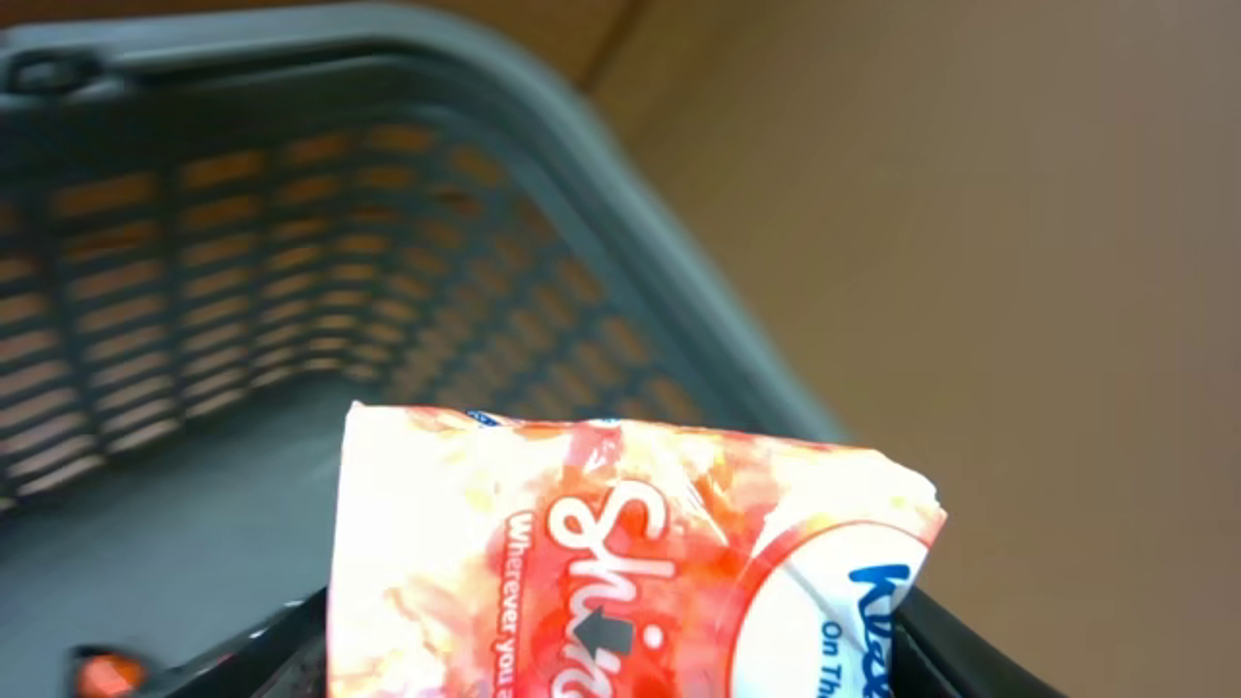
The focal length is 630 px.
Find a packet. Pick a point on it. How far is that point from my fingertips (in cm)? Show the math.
Where the fingertips would meet: pixel (615, 573), depth ≈ 9.5 cm
Packet: pixel (602, 559), depth ≈ 6.9 cm
Forward = object depth - fingertip depth = 6.9 - 9.5 = -2.6 cm
Right of the fingertips ≈ -0.1 cm
Down from the fingertips ≈ -1.1 cm
Straight-line distance = √(forward² + right² + down²) = √((-2.6)² + (-0.1)² + (-1.1)²) = 2.8 cm
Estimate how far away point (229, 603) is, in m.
0.326
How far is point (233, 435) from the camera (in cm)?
36.4
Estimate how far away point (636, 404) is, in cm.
30.0
